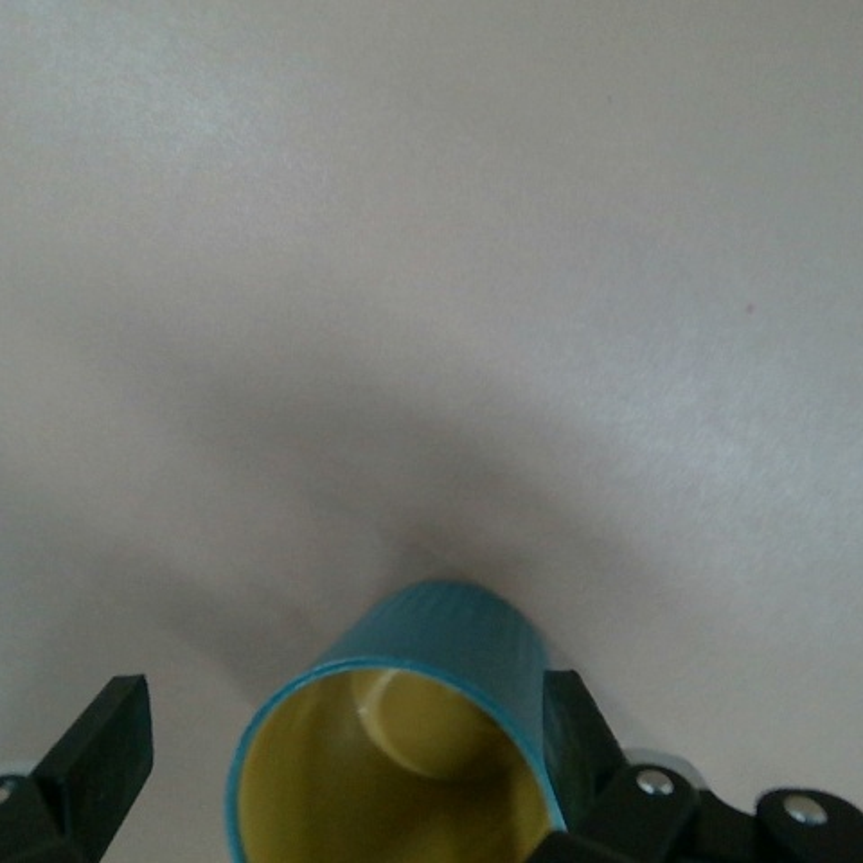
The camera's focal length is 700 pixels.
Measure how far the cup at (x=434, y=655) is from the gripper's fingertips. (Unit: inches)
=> 0.9 inches.
